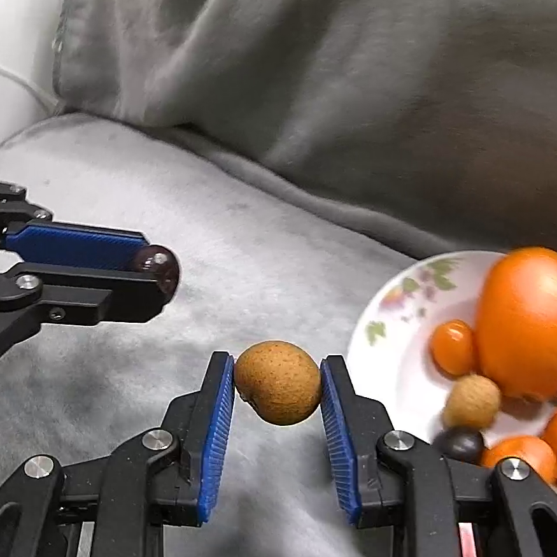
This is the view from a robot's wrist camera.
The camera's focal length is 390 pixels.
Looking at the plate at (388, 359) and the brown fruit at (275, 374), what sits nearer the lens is the brown fruit.
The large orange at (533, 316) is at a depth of 14.4 cm.
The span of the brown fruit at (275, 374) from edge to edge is 2.7 cm.
